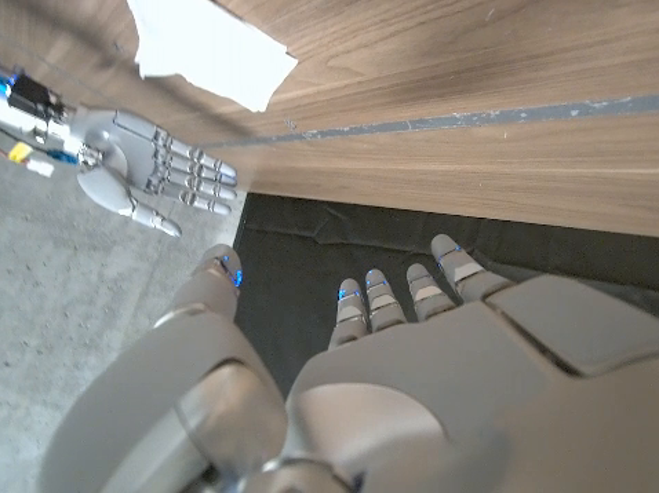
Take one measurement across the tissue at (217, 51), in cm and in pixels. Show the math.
Physical span ≈ 16.1 cm
Edge pixels: (136, 26), (288, 73)
Span in the image = √((288 − 136)² + (73 − 26)²) = 159 px
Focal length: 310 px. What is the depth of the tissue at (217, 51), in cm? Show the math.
Distance from the camera = focal length × physical span ÷ span in the image = 310 × 16.1 ÷ 159 = 31.4 cm
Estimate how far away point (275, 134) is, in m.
0.509
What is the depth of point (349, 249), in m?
0.690
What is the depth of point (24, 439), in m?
0.730
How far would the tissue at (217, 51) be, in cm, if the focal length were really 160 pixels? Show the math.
Distance from the camera = focal length × physical span ÷ span in the image = 160 × 16.1 ÷ 159 = 16.2 cm
